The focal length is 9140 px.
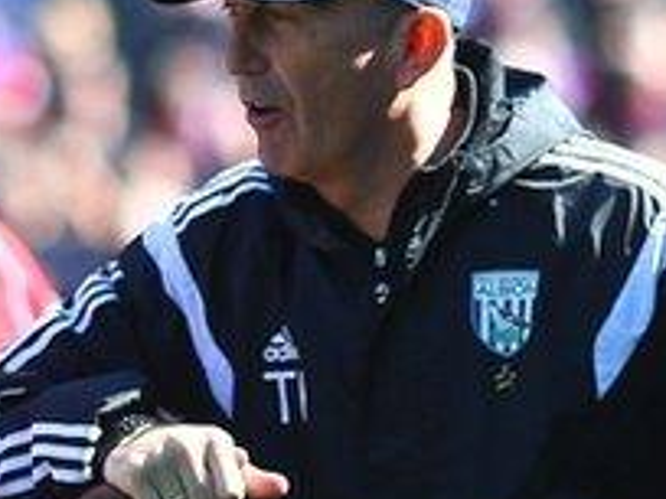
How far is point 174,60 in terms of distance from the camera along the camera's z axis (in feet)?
120

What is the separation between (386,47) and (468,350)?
534mm

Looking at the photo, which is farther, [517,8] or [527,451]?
[517,8]

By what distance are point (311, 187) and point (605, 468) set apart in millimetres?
743

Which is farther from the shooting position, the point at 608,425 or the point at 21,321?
the point at 21,321

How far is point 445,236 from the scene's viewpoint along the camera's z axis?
13.2m

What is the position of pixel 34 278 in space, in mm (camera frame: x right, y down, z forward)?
(-593, 58, 18147)

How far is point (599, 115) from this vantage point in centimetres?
3801

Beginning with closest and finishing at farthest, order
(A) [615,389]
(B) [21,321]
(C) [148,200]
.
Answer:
(A) [615,389] < (B) [21,321] < (C) [148,200]

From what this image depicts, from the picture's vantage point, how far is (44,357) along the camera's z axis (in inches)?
540

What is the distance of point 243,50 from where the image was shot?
13.4 meters

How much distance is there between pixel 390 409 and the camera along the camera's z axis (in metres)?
13.2

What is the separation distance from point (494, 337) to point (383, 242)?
282 millimetres

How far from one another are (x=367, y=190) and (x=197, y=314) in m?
0.38

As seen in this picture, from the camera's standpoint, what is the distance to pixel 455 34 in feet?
44.4

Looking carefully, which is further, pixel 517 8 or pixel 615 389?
pixel 517 8

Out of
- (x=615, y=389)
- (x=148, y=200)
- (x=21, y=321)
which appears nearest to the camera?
(x=615, y=389)

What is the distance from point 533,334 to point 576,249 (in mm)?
136

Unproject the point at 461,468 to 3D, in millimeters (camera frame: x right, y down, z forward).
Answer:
(183, 311, 13026)

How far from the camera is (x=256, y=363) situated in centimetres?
1342

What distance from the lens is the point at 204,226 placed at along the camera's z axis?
44.9 ft

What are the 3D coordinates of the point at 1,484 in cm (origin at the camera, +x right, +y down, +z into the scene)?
(-49, 35, 1345)

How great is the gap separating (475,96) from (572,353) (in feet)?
2.17
